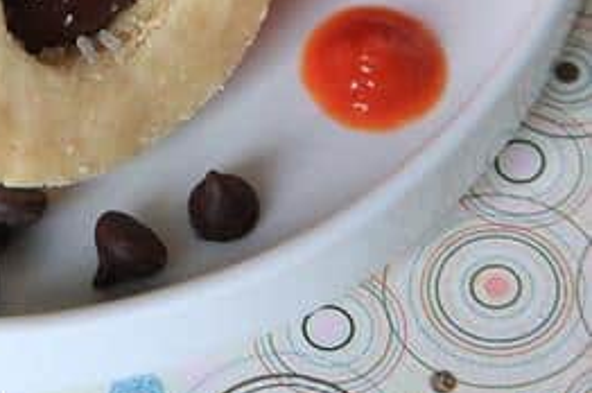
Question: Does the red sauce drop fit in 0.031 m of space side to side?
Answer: Yep

